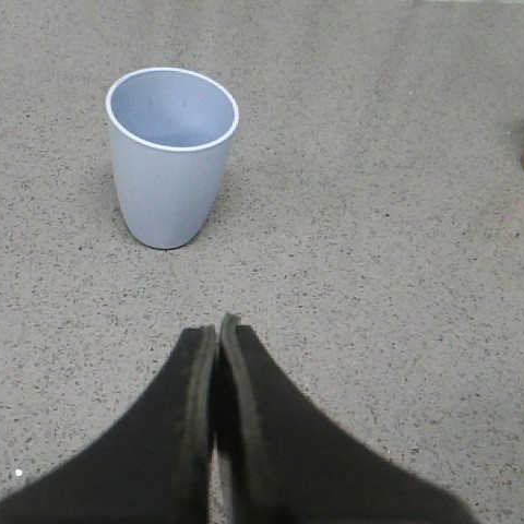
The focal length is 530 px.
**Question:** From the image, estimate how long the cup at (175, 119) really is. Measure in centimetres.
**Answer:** Roughly 11.9 cm.

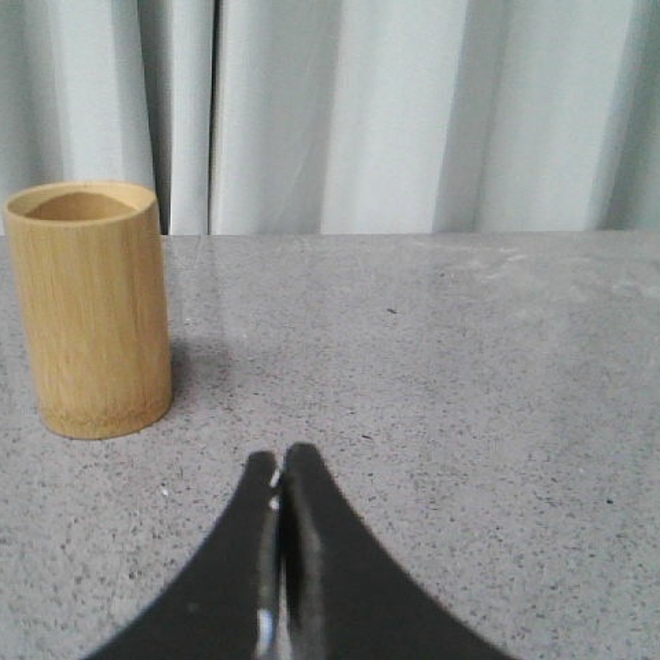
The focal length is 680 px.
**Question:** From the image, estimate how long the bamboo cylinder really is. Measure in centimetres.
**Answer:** Roughly 14.5 cm.

